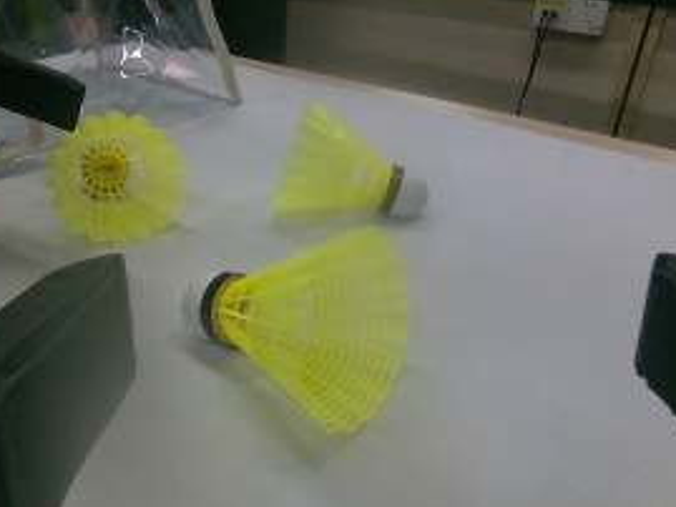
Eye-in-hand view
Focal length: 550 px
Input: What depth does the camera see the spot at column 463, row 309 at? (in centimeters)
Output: I'd estimate 23.5 centimeters.
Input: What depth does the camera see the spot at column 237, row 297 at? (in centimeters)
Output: I'd estimate 18.9 centimeters.
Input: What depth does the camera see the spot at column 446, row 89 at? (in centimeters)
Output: I'd estimate 160.5 centimeters.
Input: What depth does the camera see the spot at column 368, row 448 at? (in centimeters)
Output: I'd estimate 17.4 centimeters.
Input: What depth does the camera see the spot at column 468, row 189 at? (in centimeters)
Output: I'd estimate 34.0 centimeters.
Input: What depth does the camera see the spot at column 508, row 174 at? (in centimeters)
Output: I'd estimate 36.0 centimeters.
